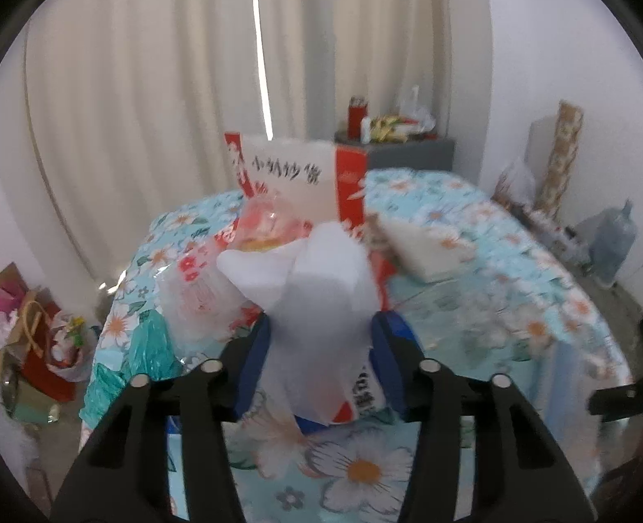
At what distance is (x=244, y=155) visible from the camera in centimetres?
25.0

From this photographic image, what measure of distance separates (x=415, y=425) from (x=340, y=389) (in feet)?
0.25

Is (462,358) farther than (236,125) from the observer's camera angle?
No

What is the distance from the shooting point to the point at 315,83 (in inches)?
33.41

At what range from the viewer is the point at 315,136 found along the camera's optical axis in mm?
1006

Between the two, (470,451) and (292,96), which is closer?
(470,451)

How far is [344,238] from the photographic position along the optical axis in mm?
151

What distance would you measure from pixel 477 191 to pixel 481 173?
931mm

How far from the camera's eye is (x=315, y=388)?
0.12 m

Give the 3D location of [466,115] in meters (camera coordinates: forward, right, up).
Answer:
(1.004, 0.766, 0.766)

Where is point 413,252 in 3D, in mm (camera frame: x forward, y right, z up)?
(236, 90, 9)

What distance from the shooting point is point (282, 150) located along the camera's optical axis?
0.22 metres

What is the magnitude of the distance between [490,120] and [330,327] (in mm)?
1351

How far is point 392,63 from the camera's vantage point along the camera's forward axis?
0.97 m

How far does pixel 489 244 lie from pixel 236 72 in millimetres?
948

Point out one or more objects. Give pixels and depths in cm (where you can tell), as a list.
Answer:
- flowered tablecloth (505, 283): 22.4 cm
- grey cabinet (403, 151): 92.6 cm
- crumpled white wrapper (321, 283): 11.3 cm
- white paper wedge (423, 250): 24.0 cm
- water jug (612, 242)

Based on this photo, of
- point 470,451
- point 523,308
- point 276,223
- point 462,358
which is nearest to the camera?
point 470,451

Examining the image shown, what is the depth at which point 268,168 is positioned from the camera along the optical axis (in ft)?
0.80
